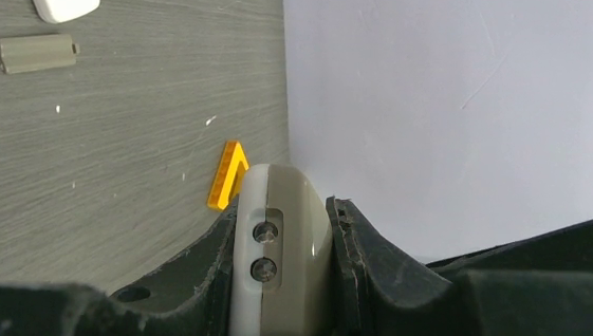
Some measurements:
Input: between point x=307, y=245 and point x=510, y=211 which is further from camera
Output: Point x=510, y=211.
Input: Does the camera see point x=148, y=146 from a shorter distance than point x=590, y=29? Answer yes or no.
Output: yes
Input: Q: distance between point x=148, y=146 and point x=404, y=279?
Output: That's roughly 0.415 m.
Input: How far is point x=404, y=279 from me, looking through this camera?
Output: Approximately 0.078 m.
